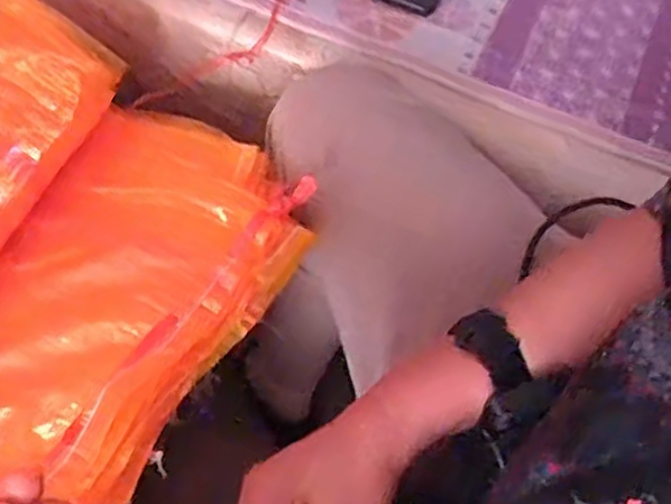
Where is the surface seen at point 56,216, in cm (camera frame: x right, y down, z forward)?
(-20.2, -2.6, 51.1)

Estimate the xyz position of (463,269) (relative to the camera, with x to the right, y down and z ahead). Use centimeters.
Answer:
(9.4, 1.4, 54.7)

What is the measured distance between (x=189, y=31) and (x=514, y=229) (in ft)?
1.080

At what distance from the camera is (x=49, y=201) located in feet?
1.688

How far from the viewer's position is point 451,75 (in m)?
0.605

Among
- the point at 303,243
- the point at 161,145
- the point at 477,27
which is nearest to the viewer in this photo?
the point at 303,243

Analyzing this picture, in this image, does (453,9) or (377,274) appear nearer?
(377,274)

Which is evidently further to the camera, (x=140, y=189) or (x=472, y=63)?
(x=472, y=63)

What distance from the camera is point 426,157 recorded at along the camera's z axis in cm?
54.1

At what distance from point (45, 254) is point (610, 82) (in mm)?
461

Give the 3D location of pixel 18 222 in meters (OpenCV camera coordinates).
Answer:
(-0.225, -0.021, 0.500)

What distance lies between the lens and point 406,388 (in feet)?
1.224

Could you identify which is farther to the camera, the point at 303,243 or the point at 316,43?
the point at 316,43

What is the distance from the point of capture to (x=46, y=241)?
19.69 inches

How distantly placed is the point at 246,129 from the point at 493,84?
0.788 feet

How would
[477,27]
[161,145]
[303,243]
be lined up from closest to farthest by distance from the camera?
[303,243], [161,145], [477,27]

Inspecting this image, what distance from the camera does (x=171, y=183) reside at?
0.538m

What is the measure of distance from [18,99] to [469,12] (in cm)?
38.1

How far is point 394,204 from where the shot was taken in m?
0.548

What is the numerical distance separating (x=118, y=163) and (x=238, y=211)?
11.7cm

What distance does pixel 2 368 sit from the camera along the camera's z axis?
439mm

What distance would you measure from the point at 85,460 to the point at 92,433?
16 mm

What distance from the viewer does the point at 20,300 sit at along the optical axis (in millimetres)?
474
